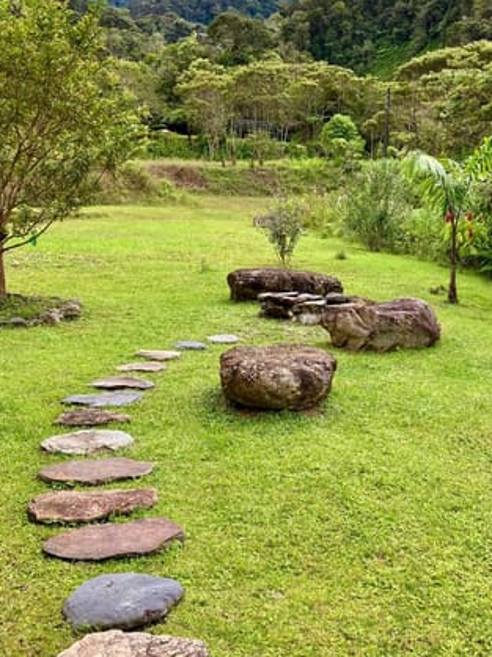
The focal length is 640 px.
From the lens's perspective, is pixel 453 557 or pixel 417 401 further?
pixel 417 401

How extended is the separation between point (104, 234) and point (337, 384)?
1284 centimetres

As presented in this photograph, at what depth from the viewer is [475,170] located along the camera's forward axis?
908 cm

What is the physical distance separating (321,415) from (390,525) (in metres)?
1.61

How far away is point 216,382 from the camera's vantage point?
18.2 feet

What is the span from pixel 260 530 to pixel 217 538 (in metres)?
0.22

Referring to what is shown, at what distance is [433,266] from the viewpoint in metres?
14.4

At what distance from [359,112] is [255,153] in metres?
9.07

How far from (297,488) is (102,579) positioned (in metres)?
1.30

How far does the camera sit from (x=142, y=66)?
41.1 meters

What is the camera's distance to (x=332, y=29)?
6684 centimetres

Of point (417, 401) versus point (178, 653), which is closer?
point (178, 653)

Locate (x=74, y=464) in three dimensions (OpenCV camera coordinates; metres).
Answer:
(-1.03, 0.82, 3.85)

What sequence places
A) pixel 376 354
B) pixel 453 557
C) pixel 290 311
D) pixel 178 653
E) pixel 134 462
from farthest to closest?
pixel 290 311
pixel 376 354
pixel 134 462
pixel 453 557
pixel 178 653

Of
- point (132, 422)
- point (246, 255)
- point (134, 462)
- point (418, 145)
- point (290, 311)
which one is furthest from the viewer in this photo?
point (418, 145)

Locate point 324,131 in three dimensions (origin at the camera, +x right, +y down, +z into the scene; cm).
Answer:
(486, -1211, 3947)

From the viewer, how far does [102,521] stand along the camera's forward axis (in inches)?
127

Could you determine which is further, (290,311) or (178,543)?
(290,311)

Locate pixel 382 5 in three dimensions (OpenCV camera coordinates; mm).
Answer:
(14447, -33976, 67762)

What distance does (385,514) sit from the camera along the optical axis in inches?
130

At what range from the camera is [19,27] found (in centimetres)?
762

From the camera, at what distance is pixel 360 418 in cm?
473

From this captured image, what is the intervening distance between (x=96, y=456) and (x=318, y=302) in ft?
15.7
